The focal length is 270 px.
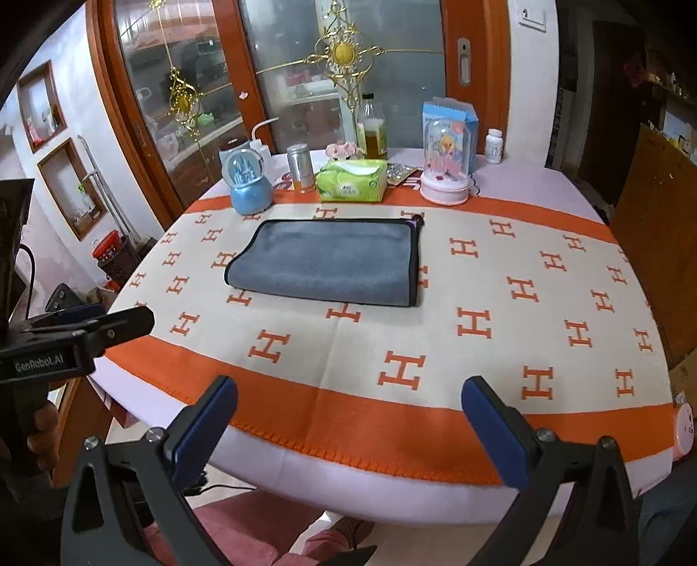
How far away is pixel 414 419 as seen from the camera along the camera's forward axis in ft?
0.846

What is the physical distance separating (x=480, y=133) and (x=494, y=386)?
74.5 cm

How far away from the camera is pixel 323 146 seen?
2.765 ft

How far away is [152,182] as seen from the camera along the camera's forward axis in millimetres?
1028

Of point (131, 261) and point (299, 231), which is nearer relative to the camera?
point (299, 231)

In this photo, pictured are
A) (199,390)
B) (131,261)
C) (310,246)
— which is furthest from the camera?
(131,261)

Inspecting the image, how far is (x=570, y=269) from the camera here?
352 mm

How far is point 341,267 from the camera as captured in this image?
396 mm

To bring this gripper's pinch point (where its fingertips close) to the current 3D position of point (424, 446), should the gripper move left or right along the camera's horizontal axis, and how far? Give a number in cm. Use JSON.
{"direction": "right", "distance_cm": 7.7}

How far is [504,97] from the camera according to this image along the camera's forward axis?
509mm

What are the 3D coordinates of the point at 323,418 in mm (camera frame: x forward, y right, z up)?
(272, -28, -131)

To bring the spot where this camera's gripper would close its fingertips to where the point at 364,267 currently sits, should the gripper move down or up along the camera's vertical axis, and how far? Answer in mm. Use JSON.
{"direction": "up", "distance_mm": 83}

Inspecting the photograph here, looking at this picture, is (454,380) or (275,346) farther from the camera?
(275,346)

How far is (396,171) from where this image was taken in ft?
1.990

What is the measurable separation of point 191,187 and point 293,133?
2.271 ft

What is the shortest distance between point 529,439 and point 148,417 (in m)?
0.437

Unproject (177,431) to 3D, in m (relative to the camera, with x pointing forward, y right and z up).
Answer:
(0.069, -0.059, -0.045)

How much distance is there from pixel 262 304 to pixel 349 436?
231 mm

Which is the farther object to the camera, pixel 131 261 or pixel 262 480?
pixel 131 261

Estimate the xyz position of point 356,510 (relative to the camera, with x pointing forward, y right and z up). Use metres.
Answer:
(0.204, 0.007, -0.212)

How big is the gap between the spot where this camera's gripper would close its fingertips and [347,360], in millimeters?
190

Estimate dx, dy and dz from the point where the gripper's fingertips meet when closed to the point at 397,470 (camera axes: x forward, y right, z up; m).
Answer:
(0.096, 0.048, -0.136)

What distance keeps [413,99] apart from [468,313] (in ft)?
2.325

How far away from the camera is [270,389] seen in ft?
0.987

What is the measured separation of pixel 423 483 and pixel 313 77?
1006mm

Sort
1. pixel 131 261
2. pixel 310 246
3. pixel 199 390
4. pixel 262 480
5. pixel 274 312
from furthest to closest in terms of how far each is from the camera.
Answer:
1. pixel 131 261
2. pixel 310 246
3. pixel 274 312
4. pixel 199 390
5. pixel 262 480

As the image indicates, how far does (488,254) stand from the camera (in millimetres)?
396
